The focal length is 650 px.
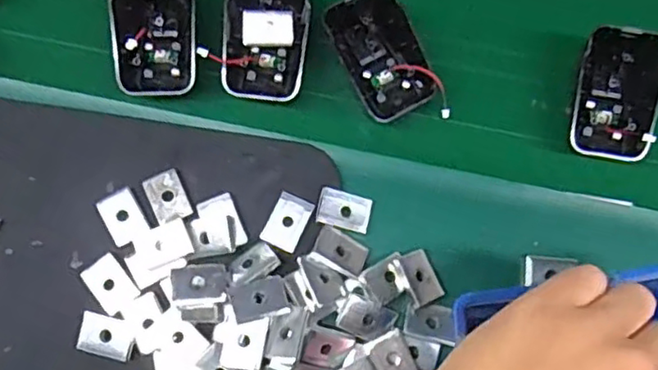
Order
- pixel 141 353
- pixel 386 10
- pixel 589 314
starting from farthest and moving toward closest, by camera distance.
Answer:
pixel 386 10 → pixel 141 353 → pixel 589 314

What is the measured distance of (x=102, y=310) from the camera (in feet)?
1.106

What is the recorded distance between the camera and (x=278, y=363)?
1.069 feet

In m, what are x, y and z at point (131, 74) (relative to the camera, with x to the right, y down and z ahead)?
(-0.111, -0.062, 0.374)

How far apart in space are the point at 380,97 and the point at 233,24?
9.2cm

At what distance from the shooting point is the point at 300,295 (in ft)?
1.098

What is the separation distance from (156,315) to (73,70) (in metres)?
0.184

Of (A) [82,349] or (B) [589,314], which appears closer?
(B) [589,314]

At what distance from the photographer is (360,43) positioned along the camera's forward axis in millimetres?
380

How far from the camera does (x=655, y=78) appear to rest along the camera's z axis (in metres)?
0.352

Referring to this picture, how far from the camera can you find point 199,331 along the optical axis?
33.5 centimetres

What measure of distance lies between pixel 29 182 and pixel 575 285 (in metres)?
0.285

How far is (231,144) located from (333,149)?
0.057 meters

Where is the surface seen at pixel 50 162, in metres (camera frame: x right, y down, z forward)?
(-0.153, -0.012, 0.364)

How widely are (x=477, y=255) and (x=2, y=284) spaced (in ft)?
0.837

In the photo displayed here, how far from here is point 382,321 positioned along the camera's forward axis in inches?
13.35

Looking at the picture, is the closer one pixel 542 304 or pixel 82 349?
pixel 542 304

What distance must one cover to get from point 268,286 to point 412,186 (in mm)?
101

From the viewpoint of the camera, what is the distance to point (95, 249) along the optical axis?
35.0cm

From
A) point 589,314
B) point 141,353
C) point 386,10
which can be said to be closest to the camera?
point 589,314

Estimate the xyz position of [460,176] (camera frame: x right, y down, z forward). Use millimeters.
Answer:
(76, -5, 374)

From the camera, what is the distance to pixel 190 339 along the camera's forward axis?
33.1 centimetres

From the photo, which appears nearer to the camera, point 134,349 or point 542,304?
point 542,304
